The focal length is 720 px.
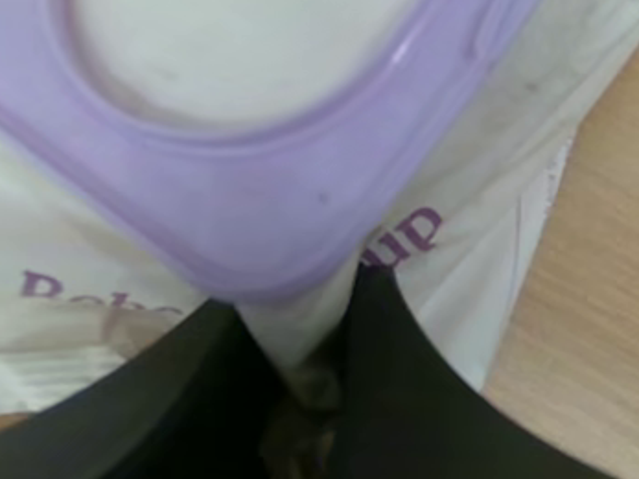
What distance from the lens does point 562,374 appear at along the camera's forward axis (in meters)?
0.123

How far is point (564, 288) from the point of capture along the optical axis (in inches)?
4.96

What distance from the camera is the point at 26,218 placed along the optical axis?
0.137 metres

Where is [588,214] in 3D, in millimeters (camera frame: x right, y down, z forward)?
(50, -4, 129)

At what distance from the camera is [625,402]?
121 millimetres

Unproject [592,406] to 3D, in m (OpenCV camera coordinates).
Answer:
(0.046, 0.028, 0.121)

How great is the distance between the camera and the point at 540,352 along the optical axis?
0.124 m

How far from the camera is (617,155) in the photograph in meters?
0.131

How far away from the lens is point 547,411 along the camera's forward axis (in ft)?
0.397

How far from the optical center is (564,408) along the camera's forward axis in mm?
121

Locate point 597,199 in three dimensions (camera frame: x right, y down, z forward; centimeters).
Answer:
(5.2, -0.7, 12.9)

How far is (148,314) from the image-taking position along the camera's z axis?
0.133 m
